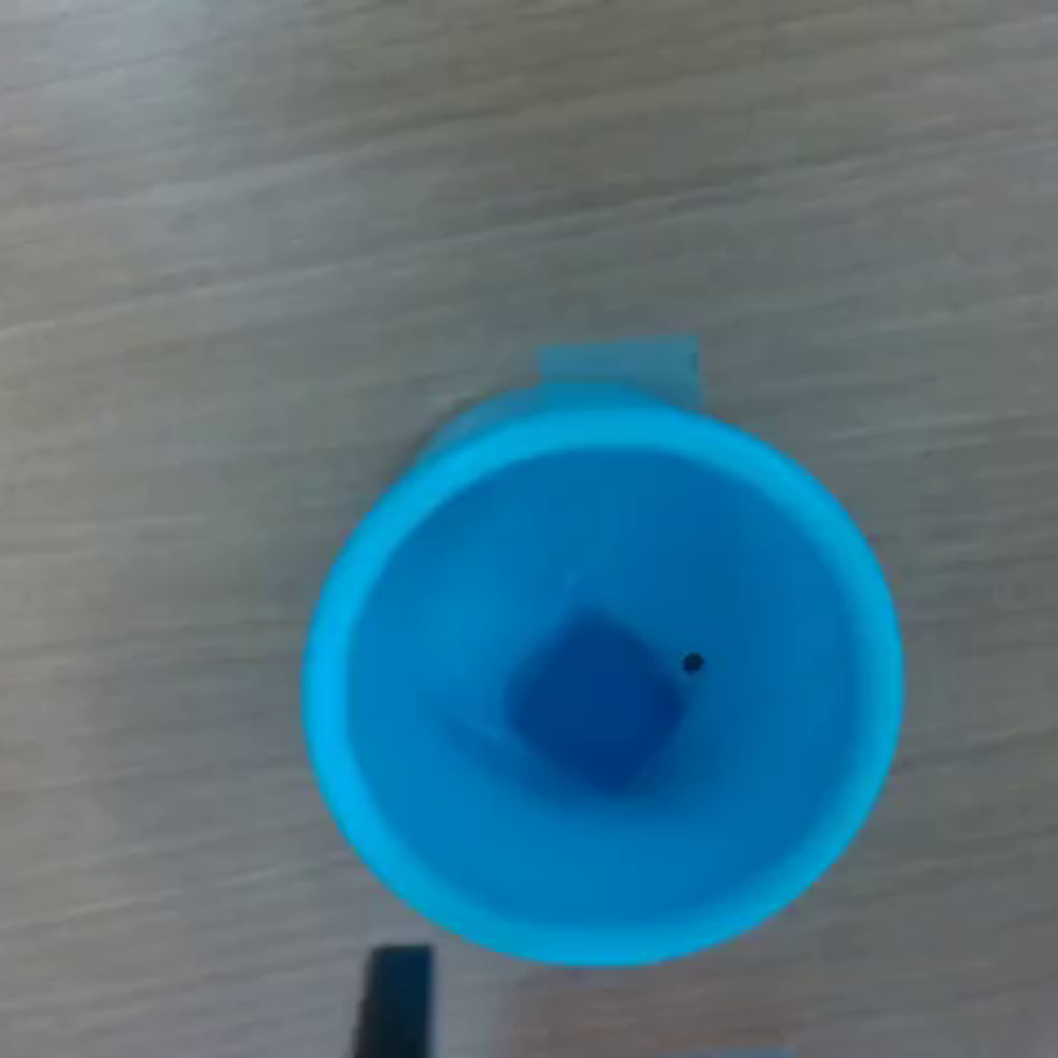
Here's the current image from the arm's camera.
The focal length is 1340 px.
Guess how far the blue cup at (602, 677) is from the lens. 29.8cm.
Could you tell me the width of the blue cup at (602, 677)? 9.9cm.
